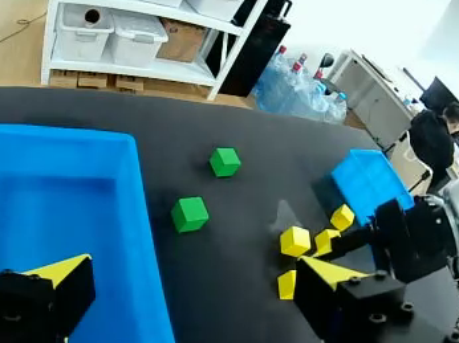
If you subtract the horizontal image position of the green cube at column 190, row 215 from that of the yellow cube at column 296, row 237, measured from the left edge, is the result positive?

yes

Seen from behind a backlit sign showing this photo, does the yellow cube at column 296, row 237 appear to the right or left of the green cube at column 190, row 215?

left

